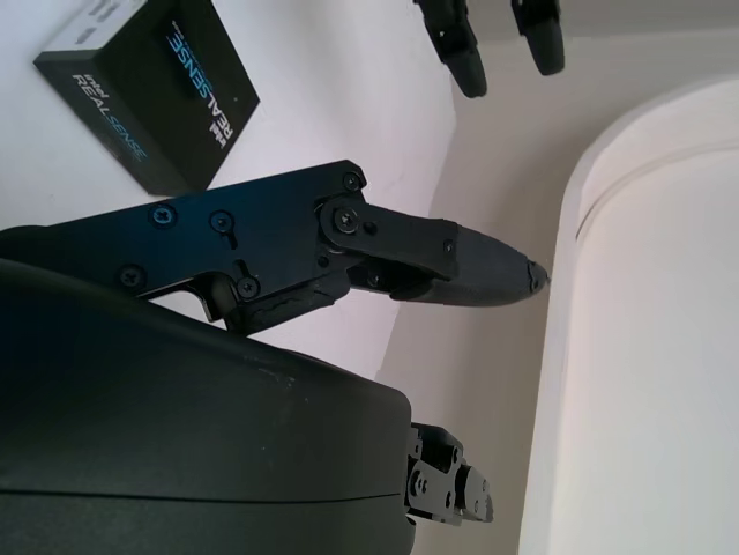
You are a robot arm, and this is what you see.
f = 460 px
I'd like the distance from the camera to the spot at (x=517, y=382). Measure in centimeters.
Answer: ~79.6 cm
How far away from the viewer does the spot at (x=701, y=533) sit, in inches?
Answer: ~24.1 in
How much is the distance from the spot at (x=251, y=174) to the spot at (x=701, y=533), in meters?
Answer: ~0.733 m
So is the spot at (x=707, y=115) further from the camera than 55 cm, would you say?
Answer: yes
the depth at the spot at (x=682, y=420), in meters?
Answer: ~0.689 m
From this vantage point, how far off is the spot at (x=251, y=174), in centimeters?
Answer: ~37.3 cm
